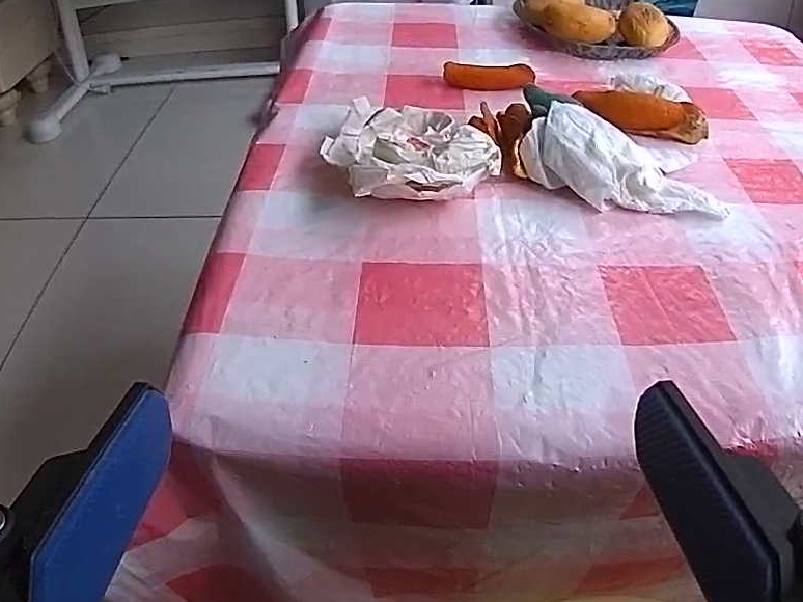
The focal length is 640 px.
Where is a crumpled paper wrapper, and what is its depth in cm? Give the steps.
Position in the image: (415, 158)
Edges: (324, 141), (500, 170)
Size in pixels = √((500 - 324)² + (170 - 141)²) = 178 px
Real size ≈ 10.0 cm
Depth = focal length × real size / size in pixels = 640 × 10.0 / 178 = 36.0 cm
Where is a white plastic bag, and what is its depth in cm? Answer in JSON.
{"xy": [597, 166], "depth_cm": 33.3}
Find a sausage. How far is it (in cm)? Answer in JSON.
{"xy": [490, 75], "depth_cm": 45.4}
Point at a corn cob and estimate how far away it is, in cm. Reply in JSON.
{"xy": [643, 111], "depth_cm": 39.7}
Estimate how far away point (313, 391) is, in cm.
23.7
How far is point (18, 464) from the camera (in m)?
0.657
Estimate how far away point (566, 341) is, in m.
0.257
